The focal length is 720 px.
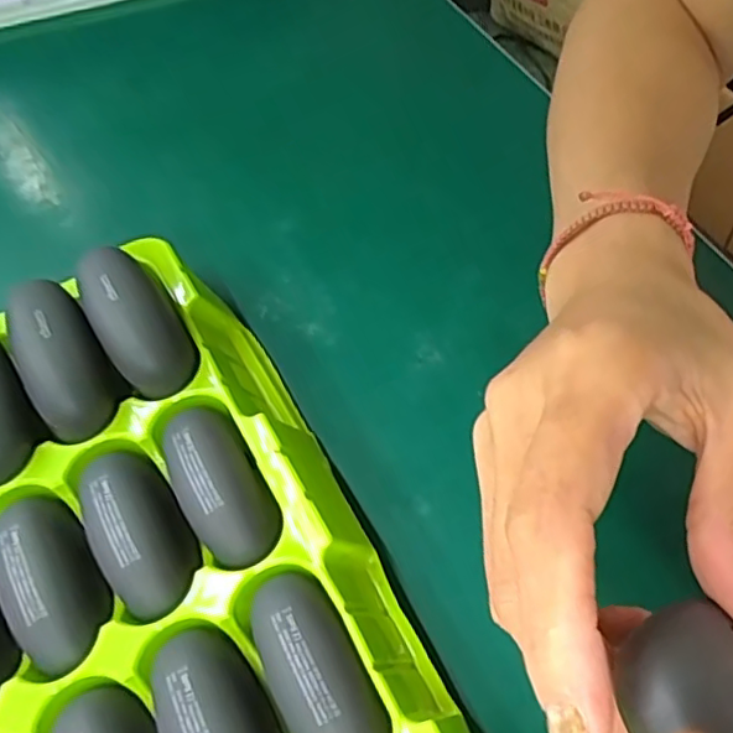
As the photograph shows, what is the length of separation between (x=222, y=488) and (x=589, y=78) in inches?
8.36

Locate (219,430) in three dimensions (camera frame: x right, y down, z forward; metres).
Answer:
(-0.048, 0.025, 0.269)

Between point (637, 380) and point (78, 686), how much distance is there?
0.617 ft

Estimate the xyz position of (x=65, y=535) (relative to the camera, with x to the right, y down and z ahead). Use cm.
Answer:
(-9.7, 6.0, 26.2)

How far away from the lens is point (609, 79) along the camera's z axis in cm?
28.6

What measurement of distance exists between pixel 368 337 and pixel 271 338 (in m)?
0.040

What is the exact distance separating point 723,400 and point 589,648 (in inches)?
3.06

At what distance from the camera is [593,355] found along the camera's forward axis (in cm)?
14.8

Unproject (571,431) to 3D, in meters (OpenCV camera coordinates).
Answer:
(0.042, 0.013, 0.137)

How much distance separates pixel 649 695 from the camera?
0.396ft

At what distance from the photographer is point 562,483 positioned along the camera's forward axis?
12.9 cm

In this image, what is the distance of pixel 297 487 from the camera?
23.9 centimetres

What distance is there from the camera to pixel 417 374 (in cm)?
29.3

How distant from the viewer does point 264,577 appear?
0.753 ft

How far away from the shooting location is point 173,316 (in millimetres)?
289

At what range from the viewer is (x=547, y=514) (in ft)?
0.416
